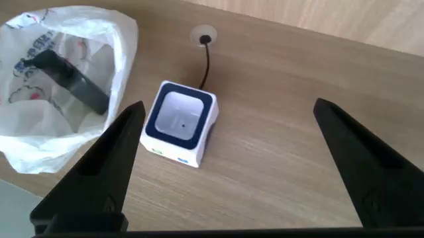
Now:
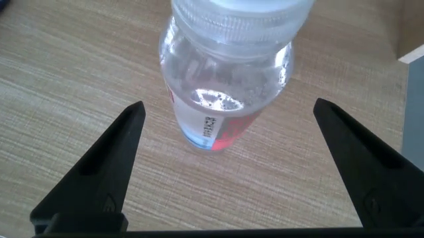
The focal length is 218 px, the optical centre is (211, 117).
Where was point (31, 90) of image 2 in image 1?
[242, 187]
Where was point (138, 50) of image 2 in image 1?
[306, 150]
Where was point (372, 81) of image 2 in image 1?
out of view
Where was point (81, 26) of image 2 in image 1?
[261, 134]
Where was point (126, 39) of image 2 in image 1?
[295, 142]
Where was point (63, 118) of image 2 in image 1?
[268, 207]
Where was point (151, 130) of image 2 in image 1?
[332, 214]
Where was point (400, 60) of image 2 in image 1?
out of view
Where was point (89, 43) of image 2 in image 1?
[270, 146]
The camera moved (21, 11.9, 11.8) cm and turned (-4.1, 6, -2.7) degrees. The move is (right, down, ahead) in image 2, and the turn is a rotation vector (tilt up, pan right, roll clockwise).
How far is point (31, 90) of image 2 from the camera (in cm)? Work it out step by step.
In image 1: (242, 187)
Lens distortion: small
Without the rotation = (242, 187) rotated by (4.1, -6, 2.7) degrees = (216, 170)
Disparity in x = 216 - 31 = 185 px
Pixels from centre = 216 - 211 = 5 px
Depth = (focal length * move right - pixels from centre * move ahead) / disparity = (218 * 21 - 5 * 11.8) / 185 = (4578 - 59) / 185 = 4519 / 185 = 24.4 cm
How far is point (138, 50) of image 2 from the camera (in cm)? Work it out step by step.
In image 1: (306, 150)
Lens distortion: small
Without the rotation = (306, 150) rotated by (4.1, -6, 2.7) degrees = (278, 137)
Disparity in x = 278 - 138 = 140 px
Pixels from centre = 278 - 211 = 67 px
Depth = (focal length * move right - pixels from centre * move ahead) / disparity = (218 * 21 - 67 * 11.8) / 140 = (4578 - 790.6) / 140 = 3787.4 / 140 = 27.1 cm
